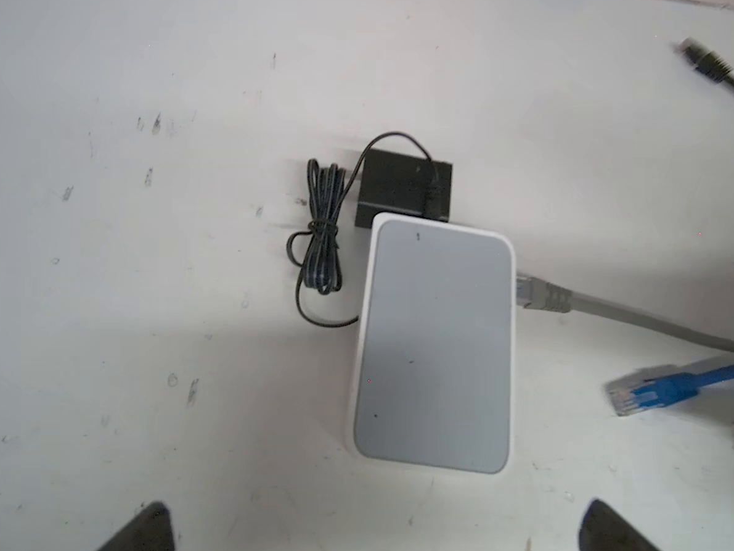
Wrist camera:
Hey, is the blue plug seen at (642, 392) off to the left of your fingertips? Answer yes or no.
No.
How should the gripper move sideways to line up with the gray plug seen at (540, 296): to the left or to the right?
Right.
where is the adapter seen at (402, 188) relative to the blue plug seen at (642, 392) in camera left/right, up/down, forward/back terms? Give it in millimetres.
Left by 119 millimeters; up by 97 millimeters; forward by 10 millimeters.
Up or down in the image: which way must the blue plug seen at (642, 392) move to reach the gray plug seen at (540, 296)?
Up.
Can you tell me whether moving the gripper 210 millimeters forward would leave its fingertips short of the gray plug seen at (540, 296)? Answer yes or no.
No.
